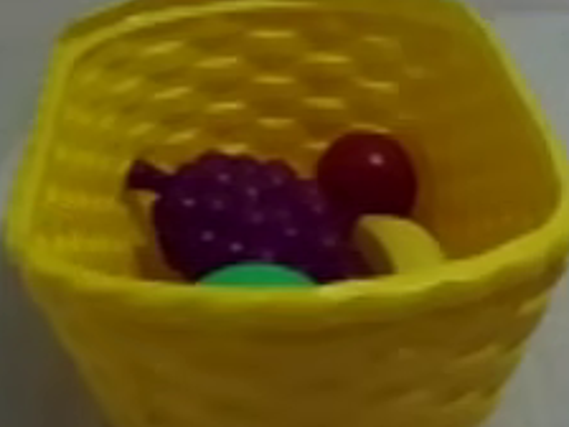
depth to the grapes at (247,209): 41 centimetres
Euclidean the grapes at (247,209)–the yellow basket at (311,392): 12 centimetres
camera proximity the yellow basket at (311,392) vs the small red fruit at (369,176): the yellow basket
